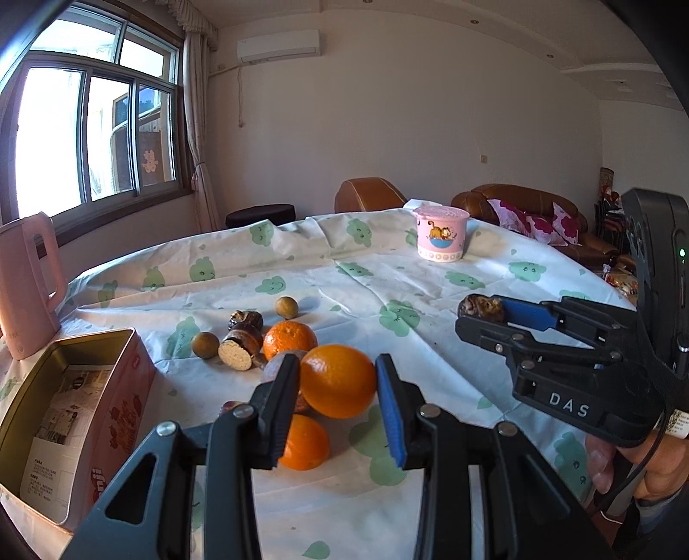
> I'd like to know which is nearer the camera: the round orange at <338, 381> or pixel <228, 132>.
the round orange at <338, 381>
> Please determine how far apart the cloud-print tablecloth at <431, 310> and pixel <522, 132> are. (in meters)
~3.33 metres
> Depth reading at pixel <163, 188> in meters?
~1.64 metres
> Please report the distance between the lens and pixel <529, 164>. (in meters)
~2.24 metres
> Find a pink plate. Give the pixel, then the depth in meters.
This image doesn't seem to have a pink plate in it.
